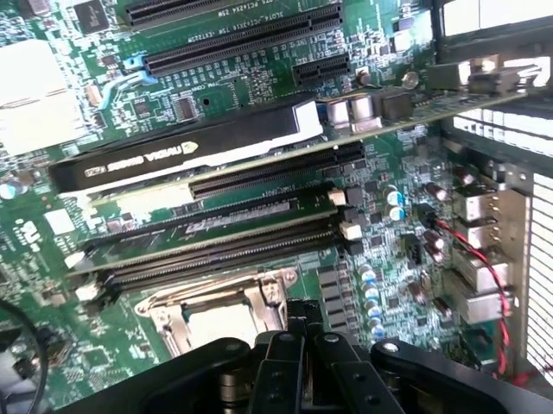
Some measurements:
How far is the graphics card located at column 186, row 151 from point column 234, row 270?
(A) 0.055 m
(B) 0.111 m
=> B
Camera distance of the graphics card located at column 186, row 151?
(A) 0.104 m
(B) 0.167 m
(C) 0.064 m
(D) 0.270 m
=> A
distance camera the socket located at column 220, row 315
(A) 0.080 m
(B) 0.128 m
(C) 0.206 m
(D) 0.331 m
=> C
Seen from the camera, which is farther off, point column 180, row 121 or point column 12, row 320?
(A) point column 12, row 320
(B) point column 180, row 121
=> A
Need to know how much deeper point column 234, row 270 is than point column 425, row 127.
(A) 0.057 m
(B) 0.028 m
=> B
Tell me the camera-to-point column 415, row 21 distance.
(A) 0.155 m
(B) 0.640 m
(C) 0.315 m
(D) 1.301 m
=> A
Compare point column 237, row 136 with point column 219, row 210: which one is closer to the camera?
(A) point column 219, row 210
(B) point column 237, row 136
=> B
